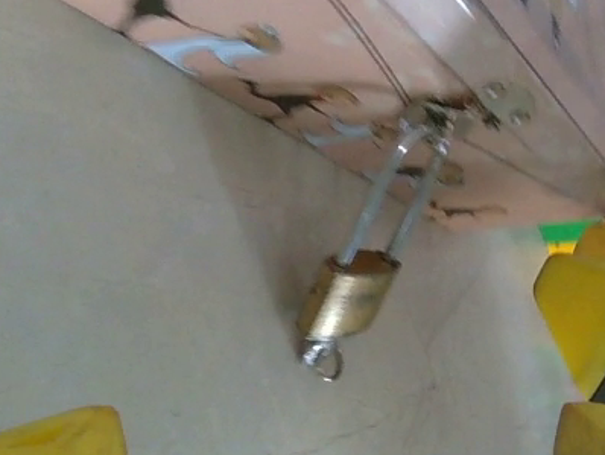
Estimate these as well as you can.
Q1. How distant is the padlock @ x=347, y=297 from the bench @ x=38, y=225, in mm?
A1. 87 millimeters

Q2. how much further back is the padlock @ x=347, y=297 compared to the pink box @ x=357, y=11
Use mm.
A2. 51 millimeters

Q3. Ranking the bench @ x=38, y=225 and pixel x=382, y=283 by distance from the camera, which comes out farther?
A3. Pixel x=382, y=283

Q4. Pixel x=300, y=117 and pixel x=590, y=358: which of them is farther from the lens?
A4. Pixel x=300, y=117

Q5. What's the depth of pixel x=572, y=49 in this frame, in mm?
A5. 172 millimeters

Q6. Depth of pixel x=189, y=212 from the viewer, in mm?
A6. 170 millimeters

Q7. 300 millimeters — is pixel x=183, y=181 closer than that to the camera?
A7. Yes

